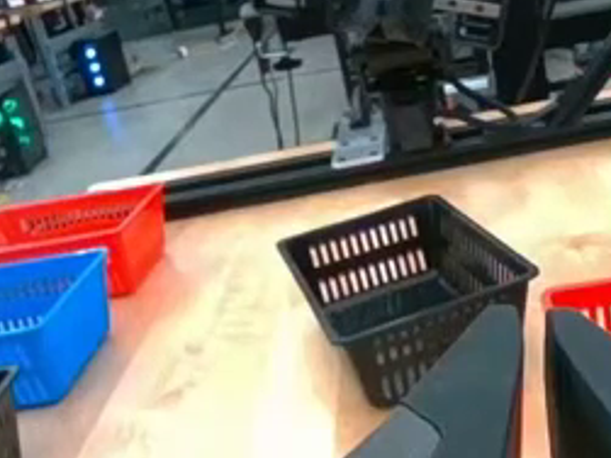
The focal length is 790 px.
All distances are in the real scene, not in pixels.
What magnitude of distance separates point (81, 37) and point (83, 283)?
168.74 inches

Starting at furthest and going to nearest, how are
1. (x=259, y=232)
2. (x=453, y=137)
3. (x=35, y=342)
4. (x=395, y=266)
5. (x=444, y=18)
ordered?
(x=453, y=137), (x=259, y=232), (x=444, y=18), (x=395, y=266), (x=35, y=342)

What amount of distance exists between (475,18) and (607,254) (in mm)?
203

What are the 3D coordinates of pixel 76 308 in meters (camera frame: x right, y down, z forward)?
(-0.139, 0.049, 0.529)

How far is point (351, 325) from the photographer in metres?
0.506

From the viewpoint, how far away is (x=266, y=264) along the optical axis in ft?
2.083

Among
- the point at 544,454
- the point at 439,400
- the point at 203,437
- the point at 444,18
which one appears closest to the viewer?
the point at 439,400

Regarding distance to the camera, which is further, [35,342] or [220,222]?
[220,222]

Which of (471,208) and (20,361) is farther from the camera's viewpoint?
(471,208)

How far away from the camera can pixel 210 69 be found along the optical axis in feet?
15.749

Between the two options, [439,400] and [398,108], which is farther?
[398,108]

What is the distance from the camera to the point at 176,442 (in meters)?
0.438

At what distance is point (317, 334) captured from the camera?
1.661 feet

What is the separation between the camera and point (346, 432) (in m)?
0.404

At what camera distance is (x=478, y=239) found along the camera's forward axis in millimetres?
454

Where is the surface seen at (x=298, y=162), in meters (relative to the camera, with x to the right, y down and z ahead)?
(-0.004, -0.068, 0.809)

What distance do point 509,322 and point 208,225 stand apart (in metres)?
0.674

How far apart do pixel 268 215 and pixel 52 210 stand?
0.601ft

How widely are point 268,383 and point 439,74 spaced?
378mm

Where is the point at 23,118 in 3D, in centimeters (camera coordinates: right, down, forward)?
(-148.2, -60.1, 457.6)

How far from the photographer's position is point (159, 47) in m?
4.613

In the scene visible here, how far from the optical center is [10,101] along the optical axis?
4.536 metres

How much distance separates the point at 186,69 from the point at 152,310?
454.5 centimetres
